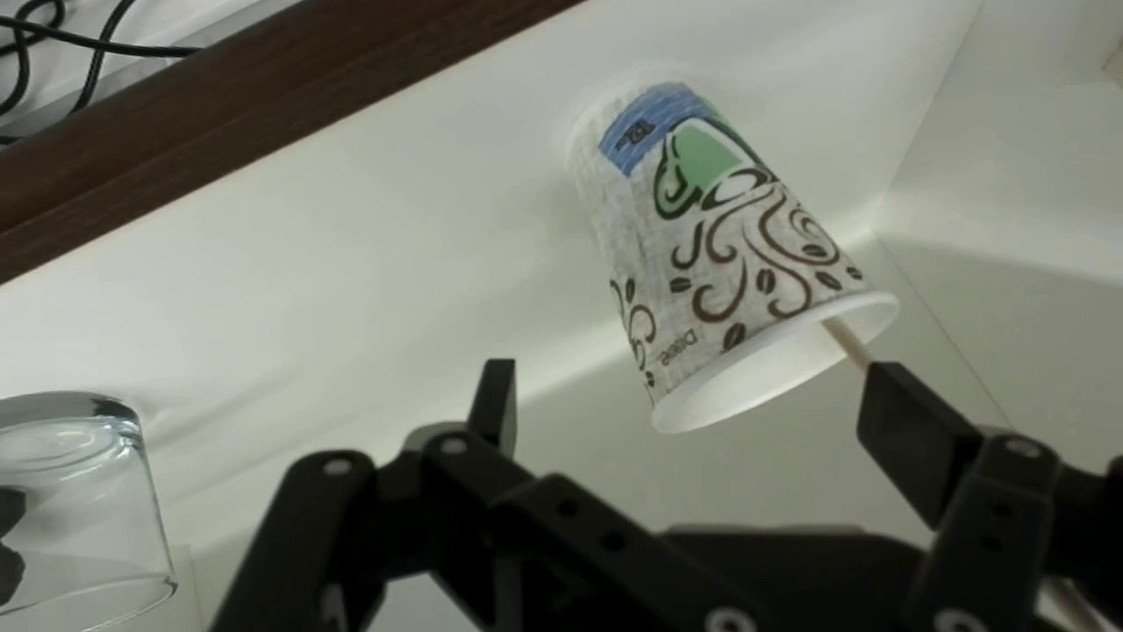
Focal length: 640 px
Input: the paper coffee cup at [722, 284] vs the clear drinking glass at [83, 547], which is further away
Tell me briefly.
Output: The clear drinking glass lies farther out.
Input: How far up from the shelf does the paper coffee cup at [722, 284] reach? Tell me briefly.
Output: Its top is 11.3cm up.
